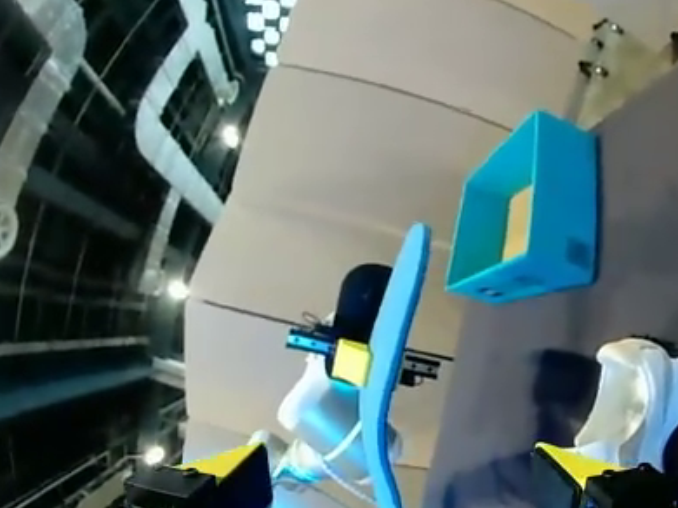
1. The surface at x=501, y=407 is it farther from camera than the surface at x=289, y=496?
No
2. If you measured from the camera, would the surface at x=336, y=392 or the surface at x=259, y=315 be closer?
Looks like the surface at x=336, y=392.
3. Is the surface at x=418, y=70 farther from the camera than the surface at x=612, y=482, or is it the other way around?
the surface at x=418, y=70
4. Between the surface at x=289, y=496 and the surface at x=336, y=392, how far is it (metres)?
Around 1.725 m, point to point.
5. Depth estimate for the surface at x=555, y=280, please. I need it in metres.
About 0.543 m from the camera.
